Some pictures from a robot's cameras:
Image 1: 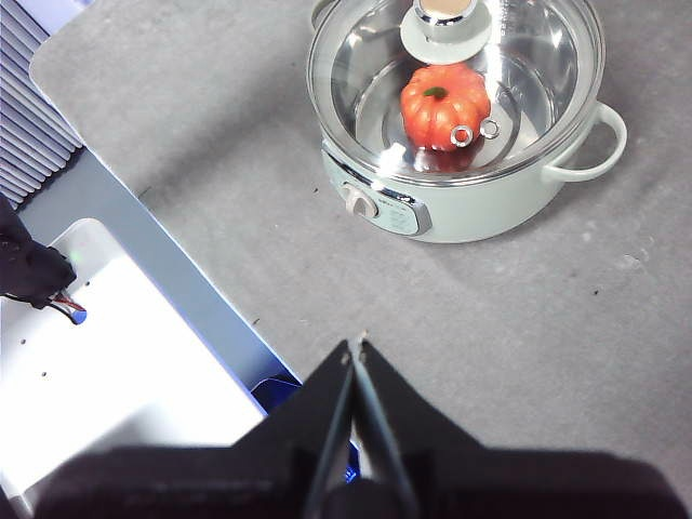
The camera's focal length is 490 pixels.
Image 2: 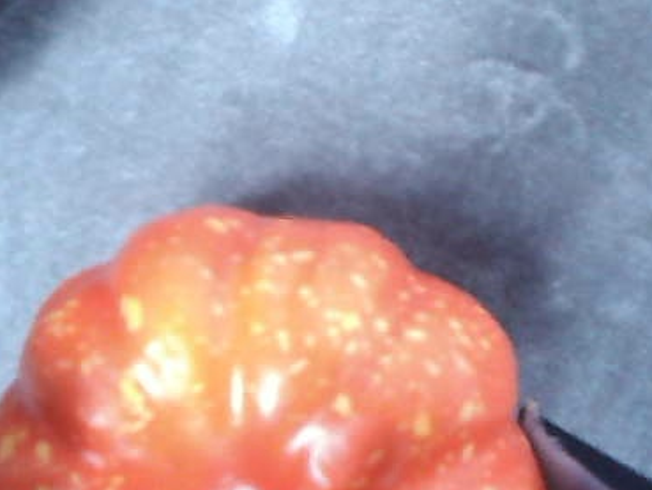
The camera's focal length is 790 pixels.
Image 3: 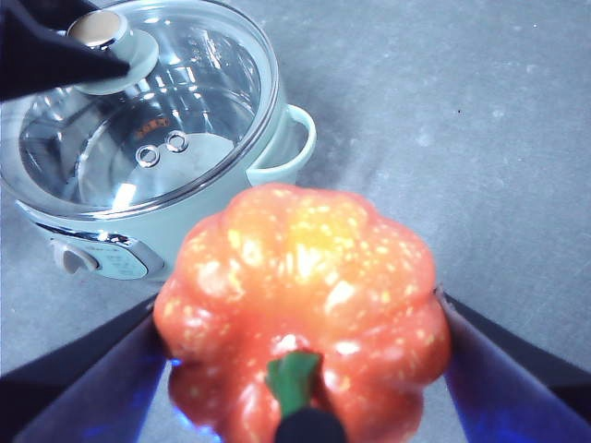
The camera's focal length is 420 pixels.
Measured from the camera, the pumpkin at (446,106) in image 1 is 0.43 m away.
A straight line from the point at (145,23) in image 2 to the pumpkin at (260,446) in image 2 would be 0.10 m long.
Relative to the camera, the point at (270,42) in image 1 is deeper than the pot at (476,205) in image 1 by 0.24 m.
